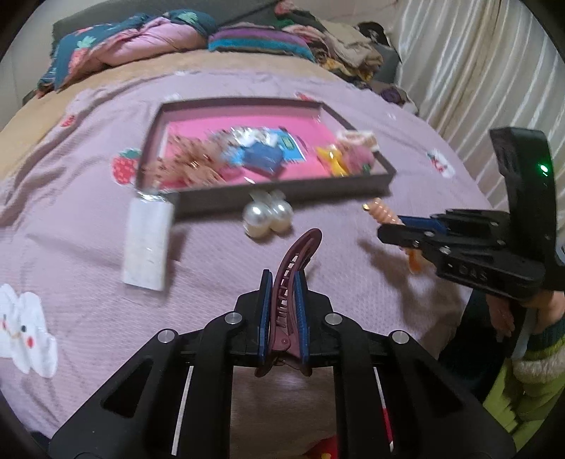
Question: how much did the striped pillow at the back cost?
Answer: can't tell from the photo

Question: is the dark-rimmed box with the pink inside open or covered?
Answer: it's open at the top, with its contents showing.

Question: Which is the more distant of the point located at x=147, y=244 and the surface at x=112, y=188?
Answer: The surface at x=112, y=188 lies farther out.

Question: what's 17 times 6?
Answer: it's 102

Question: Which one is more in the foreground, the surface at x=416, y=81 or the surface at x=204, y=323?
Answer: That would be the surface at x=204, y=323.

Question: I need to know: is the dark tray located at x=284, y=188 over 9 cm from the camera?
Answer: yes

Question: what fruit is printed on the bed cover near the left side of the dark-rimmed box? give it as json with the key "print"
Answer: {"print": "strawberry"}

